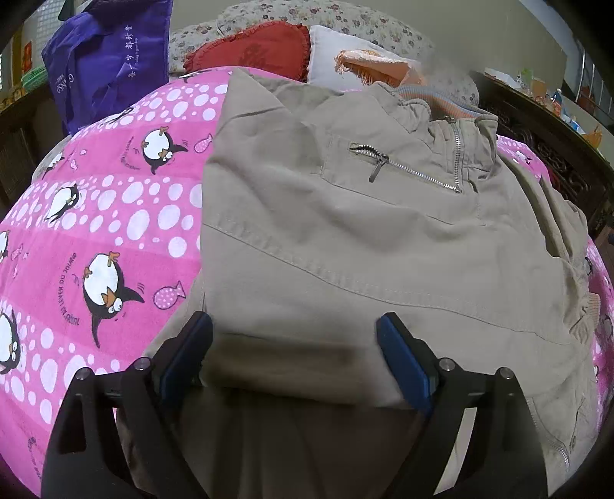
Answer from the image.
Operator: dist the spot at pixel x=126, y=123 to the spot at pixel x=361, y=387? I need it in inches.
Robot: approximately 12.1 inches
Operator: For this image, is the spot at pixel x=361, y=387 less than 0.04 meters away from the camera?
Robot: no
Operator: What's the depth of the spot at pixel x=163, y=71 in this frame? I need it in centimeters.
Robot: approximately 36.8 centimeters
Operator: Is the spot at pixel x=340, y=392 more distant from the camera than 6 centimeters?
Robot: yes
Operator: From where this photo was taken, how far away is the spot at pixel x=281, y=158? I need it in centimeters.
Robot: approximately 14.1 centimeters
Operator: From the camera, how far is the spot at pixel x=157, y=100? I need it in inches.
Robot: approximately 7.6 inches
